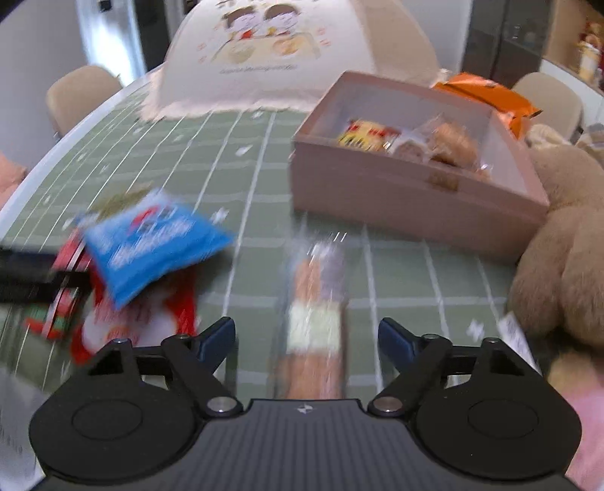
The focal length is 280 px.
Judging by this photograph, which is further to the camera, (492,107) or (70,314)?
(492,107)

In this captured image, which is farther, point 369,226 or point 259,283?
point 369,226

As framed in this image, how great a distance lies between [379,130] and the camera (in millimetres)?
234

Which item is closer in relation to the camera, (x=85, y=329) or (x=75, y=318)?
(x=85, y=329)

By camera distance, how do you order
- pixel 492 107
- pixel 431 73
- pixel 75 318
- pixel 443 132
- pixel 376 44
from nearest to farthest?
pixel 75 318 → pixel 443 132 → pixel 492 107 → pixel 376 44 → pixel 431 73

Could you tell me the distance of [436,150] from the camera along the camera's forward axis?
0.25 m

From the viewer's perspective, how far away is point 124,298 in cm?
13.6

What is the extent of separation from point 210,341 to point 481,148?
367 millimetres

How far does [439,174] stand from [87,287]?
27.0 centimetres

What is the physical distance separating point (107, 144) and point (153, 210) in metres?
0.27

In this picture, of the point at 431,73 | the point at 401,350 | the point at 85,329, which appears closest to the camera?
the point at 401,350

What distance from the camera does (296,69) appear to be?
347mm

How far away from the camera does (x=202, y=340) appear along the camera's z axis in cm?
9.6

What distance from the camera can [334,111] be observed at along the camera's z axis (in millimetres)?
270

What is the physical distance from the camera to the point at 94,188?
0.875 feet

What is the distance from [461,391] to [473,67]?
2032mm

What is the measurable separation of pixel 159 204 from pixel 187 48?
1.103 ft

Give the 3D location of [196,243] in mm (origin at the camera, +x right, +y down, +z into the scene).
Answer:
(-71, -8, 177)

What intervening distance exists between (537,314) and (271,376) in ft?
0.56

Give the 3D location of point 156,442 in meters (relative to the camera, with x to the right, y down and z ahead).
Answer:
(-0.029, 0.037, 0.041)

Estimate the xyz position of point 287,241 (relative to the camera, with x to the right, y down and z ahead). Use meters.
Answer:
(-0.013, -0.009, 0.209)

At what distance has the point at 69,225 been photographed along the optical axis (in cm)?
22.8

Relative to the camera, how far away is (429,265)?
193 mm
